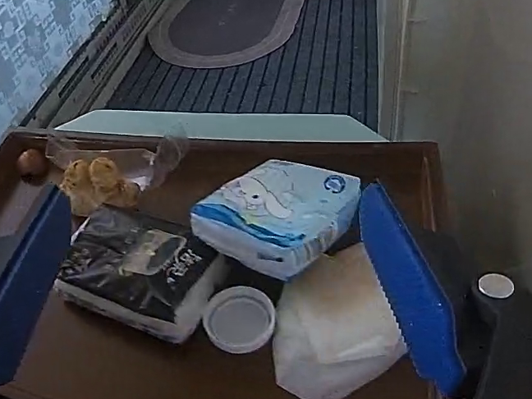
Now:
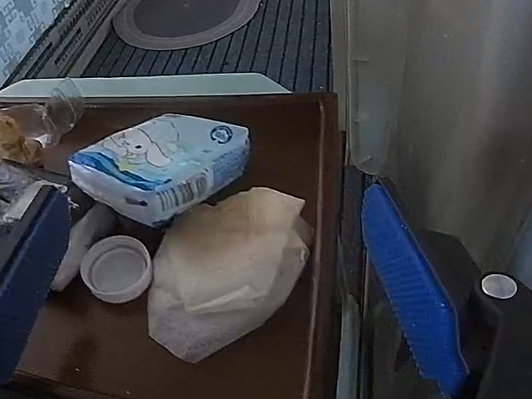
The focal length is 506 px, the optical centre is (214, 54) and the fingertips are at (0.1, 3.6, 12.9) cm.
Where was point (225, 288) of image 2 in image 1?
[358, 338]
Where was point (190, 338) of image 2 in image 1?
[323, 386]
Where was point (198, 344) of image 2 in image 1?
[330, 391]
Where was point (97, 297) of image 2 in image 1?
[220, 348]
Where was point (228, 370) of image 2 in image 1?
out of view
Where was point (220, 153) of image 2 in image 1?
[340, 205]
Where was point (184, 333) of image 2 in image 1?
[316, 381]
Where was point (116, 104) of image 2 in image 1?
[219, 147]
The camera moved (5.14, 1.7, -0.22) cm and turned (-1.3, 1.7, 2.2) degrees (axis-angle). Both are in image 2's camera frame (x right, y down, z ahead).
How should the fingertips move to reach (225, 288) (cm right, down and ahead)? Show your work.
Same point in image 1: (358, 338)
Lens distortion: too large to triangulate
Estimated depth: about 17.6 cm
Right of the camera: about 0.4 cm
Down from the camera: about 8.8 cm
From the fingertips = (right, down, depth) - fingertips = (0.4, 8.8, 17.6) - (0.1, 3.6, 12.9) = (0.3, 5.2, 4.7) cm
Between the fingers? no
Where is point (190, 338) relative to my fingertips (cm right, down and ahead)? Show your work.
Same point in image 1: (323, 386)
Lens distortion: too large to triangulate
Estimated depth: about 16.9 cm
Right of the camera: about -0.9 cm
Down from the camera: about 10.7 cm
From the fingertips = (right, down, depth) - fingertips = (-0.9, 10.7, 16.9) - (0.1, 3.6, 12.9) = (-1.0, 7.1, 4.0) cm
Between the fingers? no
